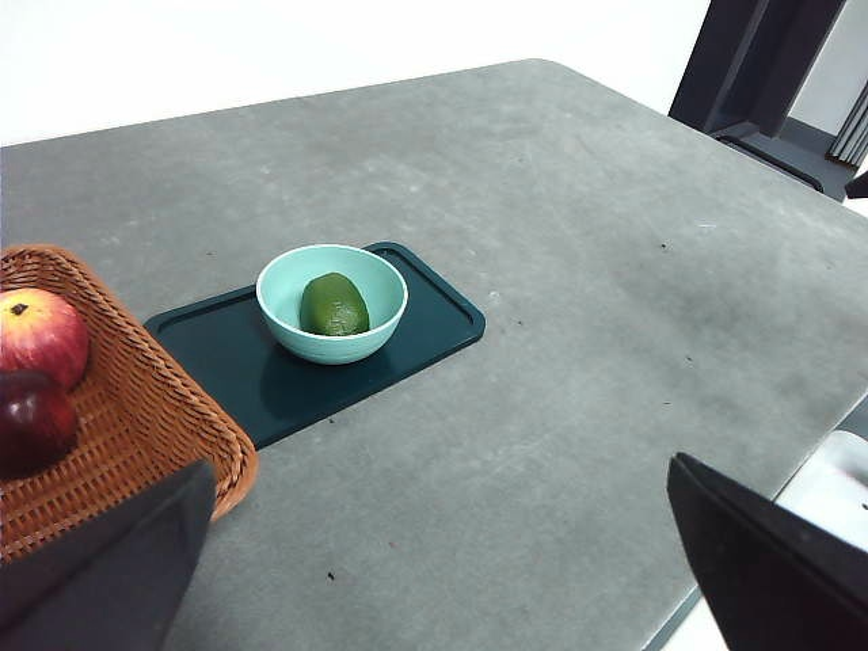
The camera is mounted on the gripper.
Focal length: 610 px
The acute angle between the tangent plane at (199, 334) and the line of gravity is 89°.
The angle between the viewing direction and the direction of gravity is 48°.
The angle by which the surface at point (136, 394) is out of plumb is 24°.
